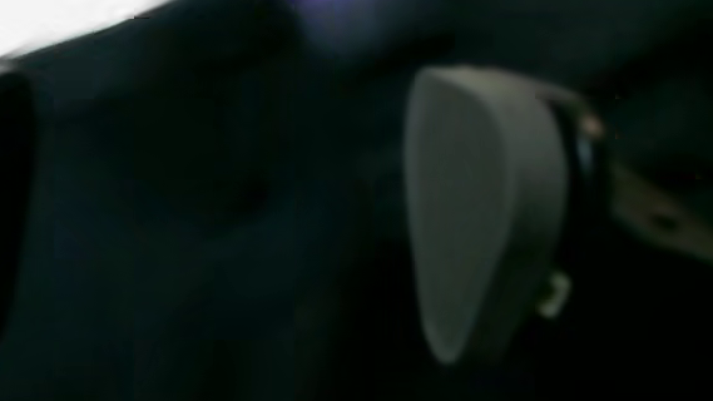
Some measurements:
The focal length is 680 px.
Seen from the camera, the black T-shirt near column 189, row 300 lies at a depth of 0.178 meters.
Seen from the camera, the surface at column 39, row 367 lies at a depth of 0.165 meters.
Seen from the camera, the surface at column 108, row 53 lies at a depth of 0.192 meters.
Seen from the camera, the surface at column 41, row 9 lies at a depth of 0.205 meters.
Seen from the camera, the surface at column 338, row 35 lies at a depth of 0.211 meters.
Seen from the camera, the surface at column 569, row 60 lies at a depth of 0.224 meters.
